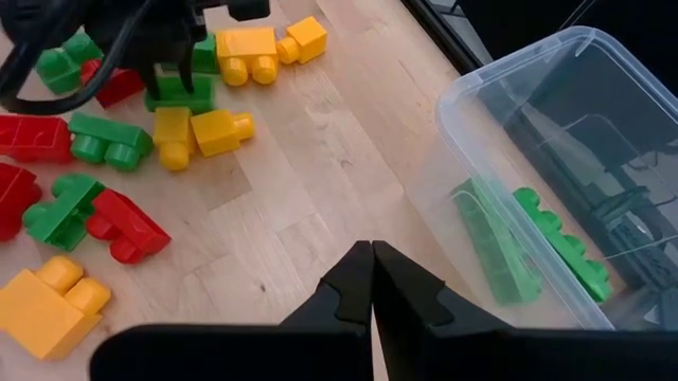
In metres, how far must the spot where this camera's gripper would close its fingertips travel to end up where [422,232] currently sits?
0.257

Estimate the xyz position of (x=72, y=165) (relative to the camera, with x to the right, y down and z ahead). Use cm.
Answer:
(-26.1, -2.7, 32.9)

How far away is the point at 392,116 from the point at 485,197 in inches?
8.11

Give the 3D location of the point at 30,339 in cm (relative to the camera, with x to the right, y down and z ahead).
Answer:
(-22.9, 10.8, 25.0)

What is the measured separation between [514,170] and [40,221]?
46.2cm

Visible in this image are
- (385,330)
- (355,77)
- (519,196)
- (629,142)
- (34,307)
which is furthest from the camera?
(355,77)

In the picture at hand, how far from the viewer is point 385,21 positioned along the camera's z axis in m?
0.456

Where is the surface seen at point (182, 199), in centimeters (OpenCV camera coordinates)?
(-15.5, 0.6, 33.4)

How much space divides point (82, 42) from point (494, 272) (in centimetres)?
45.3

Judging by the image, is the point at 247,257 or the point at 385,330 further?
the point at 247,257

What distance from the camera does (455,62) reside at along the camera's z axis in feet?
1.438

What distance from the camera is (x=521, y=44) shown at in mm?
1399

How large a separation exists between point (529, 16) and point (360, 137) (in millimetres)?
1340

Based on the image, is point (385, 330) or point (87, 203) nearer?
point (385, 330)

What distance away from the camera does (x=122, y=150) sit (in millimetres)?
316

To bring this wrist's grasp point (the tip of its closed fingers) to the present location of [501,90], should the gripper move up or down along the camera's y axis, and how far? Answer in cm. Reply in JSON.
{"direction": "up", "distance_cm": 10.1}

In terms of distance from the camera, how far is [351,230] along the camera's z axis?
0.345 m

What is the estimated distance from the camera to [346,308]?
62 millimetres

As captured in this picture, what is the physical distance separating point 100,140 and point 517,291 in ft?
1.292

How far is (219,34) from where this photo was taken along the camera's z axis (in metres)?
0.373

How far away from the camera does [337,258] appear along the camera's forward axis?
33.3cm

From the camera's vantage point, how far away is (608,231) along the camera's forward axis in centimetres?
34.8

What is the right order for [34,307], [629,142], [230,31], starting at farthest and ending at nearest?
[230,31], [629,142], [34,307]

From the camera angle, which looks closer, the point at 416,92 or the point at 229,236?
the point at 229,236

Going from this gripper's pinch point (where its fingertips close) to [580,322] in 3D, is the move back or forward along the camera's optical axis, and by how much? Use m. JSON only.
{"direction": "forward", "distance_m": 0.091}

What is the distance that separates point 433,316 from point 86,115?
0.375 metres

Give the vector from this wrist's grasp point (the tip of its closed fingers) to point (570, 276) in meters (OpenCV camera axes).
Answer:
(0.126, 0.031, 0.093)
